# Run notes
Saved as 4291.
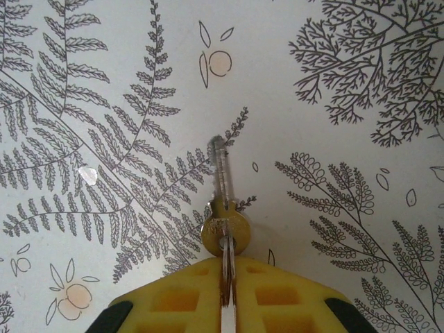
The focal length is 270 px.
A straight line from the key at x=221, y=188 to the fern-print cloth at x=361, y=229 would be 47 millimetres long.
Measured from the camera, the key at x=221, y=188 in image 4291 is 89 millimetres away.
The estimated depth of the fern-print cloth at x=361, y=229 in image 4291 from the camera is 87 millimetres.
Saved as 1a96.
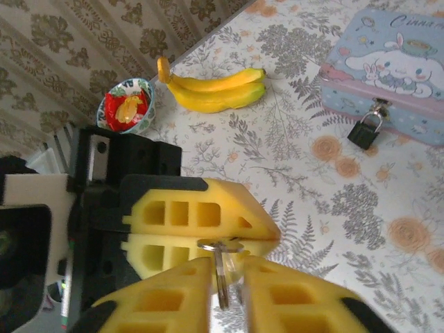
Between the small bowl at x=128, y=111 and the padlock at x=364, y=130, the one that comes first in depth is the padlock.
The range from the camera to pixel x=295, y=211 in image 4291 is 88 millimetres.
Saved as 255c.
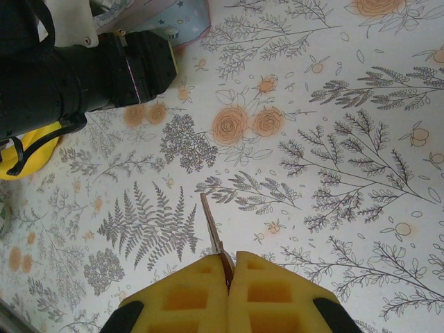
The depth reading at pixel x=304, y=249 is 221 millimetres.
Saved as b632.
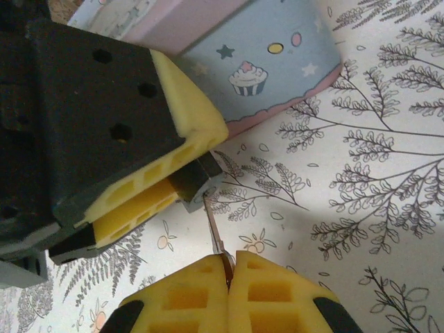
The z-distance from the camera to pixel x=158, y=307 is 61 millimetres.
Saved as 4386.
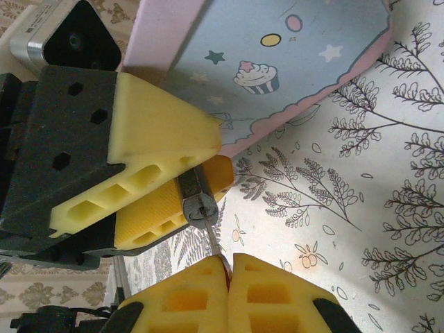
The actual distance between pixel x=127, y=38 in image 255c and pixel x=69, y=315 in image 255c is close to 350 millimetres.
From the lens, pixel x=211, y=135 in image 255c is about 288 millimetres away.
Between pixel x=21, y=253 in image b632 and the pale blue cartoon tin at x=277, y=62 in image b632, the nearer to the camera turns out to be pixel x=21, y=253 in image b632.
